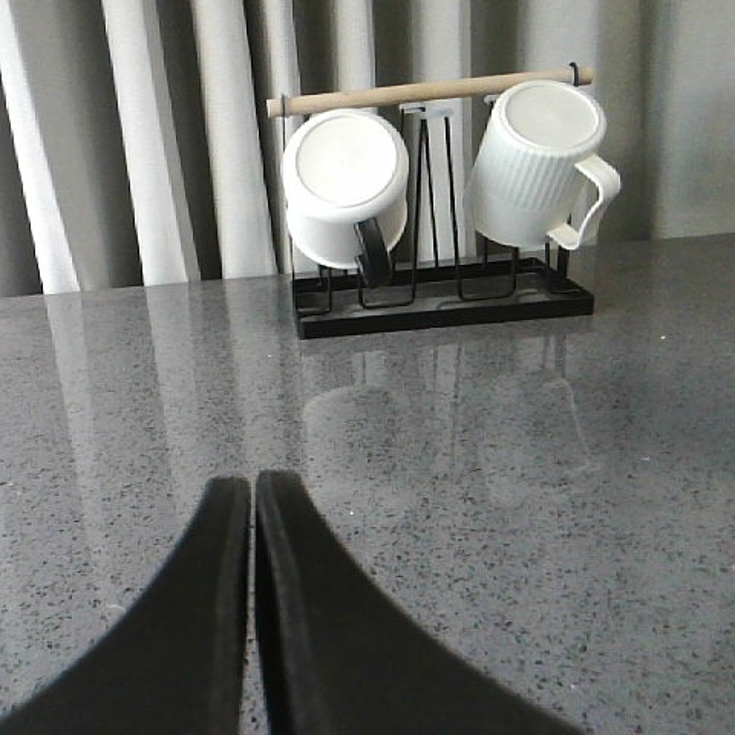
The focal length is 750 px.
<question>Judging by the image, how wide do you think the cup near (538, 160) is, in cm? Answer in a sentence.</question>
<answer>Measured across, the cup near (538, 160) comes to 9.8 centimetres.</answer>
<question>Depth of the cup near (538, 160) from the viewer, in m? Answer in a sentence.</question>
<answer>From where the picture was taken, the cup near (538, 160) is about 0.513 metres away.</answer>
